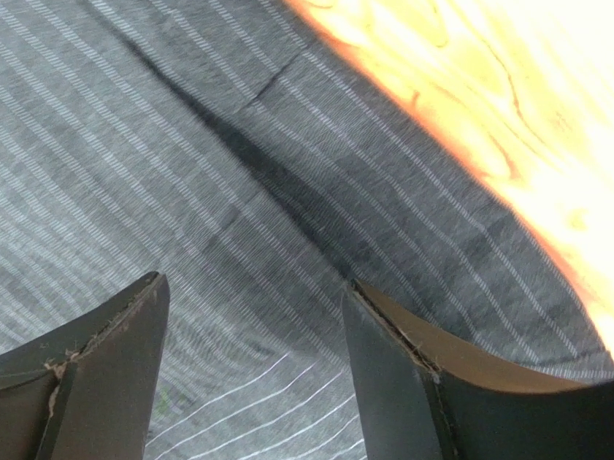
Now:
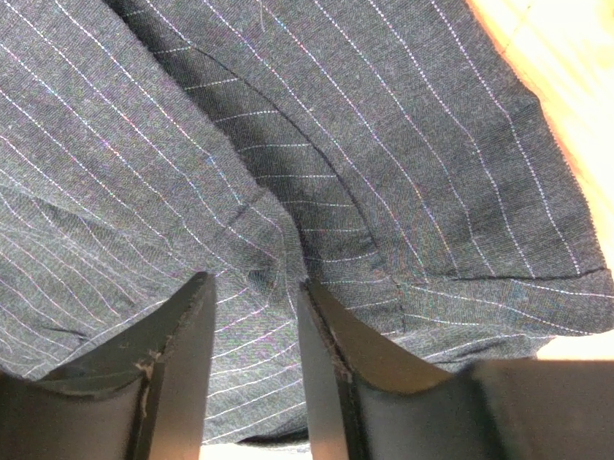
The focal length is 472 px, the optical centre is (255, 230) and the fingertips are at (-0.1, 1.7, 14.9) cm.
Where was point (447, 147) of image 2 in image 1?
[439, 259]
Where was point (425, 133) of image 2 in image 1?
[420, 245]
